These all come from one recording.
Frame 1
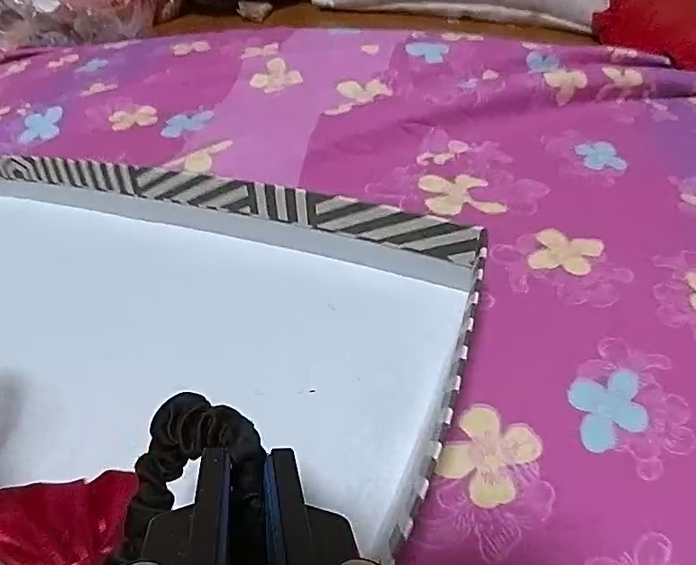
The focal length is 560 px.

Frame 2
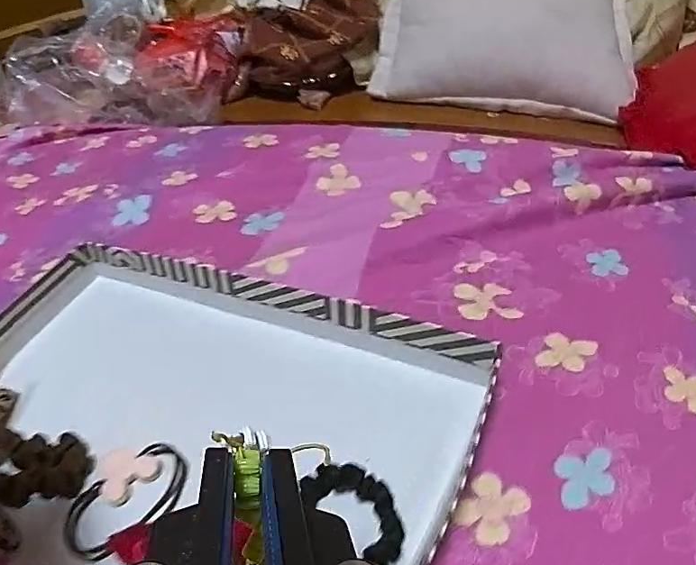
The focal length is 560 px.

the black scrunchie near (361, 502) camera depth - 266mm
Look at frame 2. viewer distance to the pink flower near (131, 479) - 276mm
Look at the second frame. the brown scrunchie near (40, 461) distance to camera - 269mm
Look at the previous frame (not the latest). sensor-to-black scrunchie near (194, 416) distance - 126mm
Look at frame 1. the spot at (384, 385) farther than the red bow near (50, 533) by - 69mm
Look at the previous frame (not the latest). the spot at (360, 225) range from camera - 247mm
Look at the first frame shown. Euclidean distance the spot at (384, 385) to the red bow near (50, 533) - 135mm
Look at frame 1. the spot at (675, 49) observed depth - 486mm
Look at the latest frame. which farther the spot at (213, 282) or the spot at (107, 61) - the spot at (107, 61)
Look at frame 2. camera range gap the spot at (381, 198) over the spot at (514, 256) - 73mm
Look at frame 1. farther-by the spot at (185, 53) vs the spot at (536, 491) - 333mm
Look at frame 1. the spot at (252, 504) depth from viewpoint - 109mm
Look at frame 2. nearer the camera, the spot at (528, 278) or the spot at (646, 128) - the spot at (528, 278)
